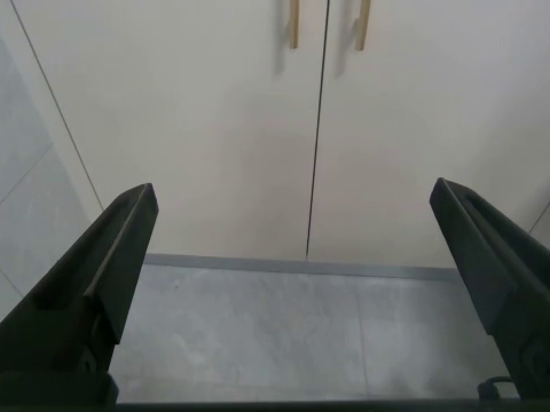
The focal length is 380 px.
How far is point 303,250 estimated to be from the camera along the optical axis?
31.64 inches

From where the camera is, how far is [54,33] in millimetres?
511

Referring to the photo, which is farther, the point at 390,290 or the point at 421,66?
the point at 390,290

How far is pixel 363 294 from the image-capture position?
90.2 centimetres

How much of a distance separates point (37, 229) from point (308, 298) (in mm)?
584

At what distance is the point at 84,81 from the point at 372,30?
0.42 meters

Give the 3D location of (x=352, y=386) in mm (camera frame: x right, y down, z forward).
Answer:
(157, 366, 752)

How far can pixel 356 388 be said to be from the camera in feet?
2.46

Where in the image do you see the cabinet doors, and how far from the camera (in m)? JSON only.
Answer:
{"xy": [245, 126], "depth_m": 0.598}

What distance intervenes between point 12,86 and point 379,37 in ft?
1.73

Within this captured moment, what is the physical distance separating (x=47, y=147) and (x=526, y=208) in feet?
2.79

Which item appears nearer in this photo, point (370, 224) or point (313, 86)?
point (313, 86)

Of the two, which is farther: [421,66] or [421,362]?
[421,362]

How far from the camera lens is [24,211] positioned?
0.58m

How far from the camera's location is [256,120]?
59.0 cm

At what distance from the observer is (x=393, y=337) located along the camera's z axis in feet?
2.71

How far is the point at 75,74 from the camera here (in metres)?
0.55

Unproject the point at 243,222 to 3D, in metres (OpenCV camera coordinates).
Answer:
(-0.064, 0.034, 0.757)
